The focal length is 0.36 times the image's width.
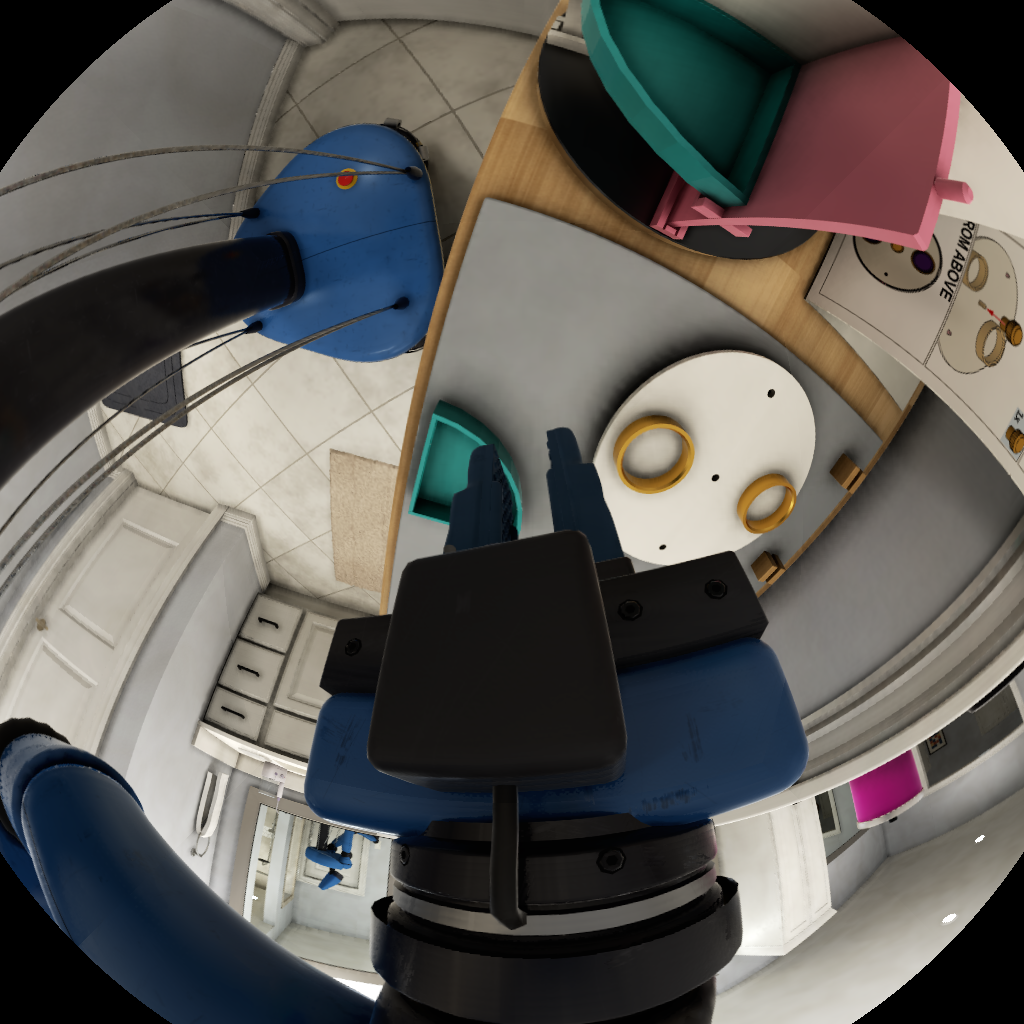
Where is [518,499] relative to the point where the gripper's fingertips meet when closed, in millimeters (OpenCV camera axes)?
(-2, 12, 98)

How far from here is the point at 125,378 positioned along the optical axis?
0.835 ft

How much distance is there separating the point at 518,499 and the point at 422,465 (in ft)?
0.227

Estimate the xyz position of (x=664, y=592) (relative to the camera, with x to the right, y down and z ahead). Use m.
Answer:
(0.030, 0.016, 0.067)

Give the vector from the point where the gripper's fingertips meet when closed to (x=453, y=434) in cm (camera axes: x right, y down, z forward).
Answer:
(-4.6, -3.1, 8.6)

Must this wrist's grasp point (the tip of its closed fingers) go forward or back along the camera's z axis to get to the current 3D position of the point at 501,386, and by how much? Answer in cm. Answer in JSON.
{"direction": "forward", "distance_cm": 6.7}

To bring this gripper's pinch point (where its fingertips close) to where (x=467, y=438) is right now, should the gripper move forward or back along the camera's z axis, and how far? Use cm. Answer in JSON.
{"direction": "forward", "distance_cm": 8.8}

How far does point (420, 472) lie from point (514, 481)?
6.3 centimetres

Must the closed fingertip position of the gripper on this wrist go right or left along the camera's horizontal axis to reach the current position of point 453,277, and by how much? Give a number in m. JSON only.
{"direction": "left", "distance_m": 0.041}

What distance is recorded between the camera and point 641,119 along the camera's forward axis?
0.070 metres

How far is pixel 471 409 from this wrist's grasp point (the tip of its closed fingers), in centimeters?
9.7

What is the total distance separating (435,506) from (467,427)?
7.8cm

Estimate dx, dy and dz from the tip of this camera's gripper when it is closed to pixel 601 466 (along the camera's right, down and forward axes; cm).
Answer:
(5.3, -1.0, 8.3)

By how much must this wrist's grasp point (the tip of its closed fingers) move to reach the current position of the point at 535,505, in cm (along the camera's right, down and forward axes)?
(1.1, 1.5, 12.9)

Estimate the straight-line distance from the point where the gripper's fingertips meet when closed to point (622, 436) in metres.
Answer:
0.092

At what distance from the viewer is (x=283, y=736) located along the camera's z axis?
44.95 inches

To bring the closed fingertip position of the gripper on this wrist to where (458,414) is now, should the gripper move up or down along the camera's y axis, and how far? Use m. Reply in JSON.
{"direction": "up", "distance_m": 0.041}

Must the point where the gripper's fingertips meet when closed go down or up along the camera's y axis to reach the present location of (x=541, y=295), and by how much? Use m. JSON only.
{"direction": "up", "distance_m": 0.103}

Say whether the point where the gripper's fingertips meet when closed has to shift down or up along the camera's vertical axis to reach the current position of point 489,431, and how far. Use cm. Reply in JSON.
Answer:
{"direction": "up", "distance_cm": 3.3}

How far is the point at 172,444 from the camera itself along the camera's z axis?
1.145 meters
